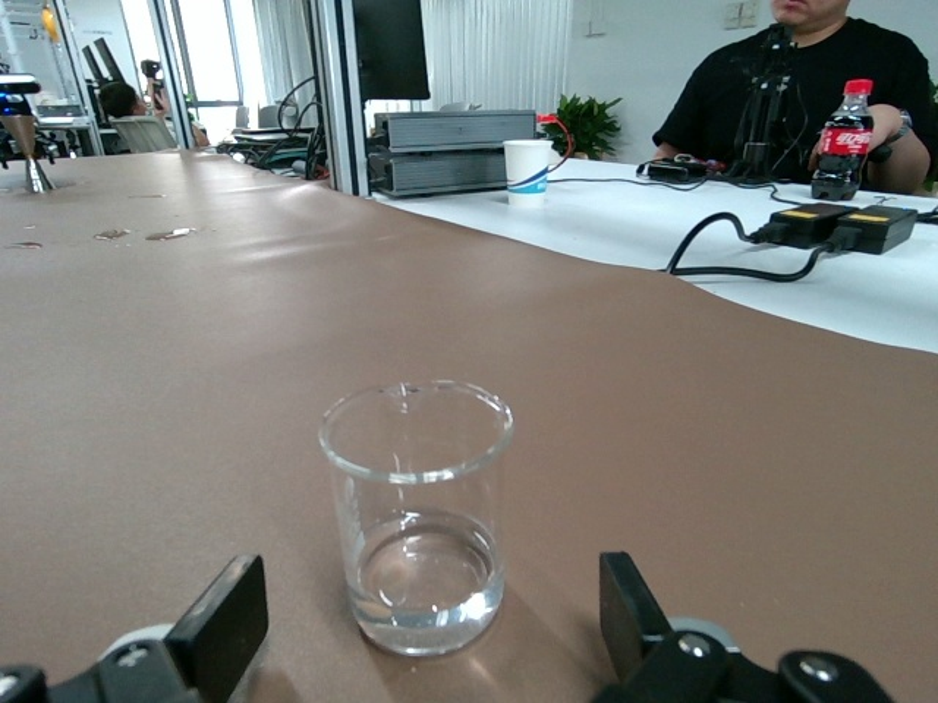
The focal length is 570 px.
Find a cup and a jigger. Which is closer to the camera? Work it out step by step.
Cup: pixel (415, 450), depth ~ 18.7 cm
Jigger: pixel (37, 183), depth ~ 92.0 cm
Comparison: 18.7 < 92.0
Answer: cup
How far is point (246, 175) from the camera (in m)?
1.089
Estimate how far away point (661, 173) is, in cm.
101.0
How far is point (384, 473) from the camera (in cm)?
15.2
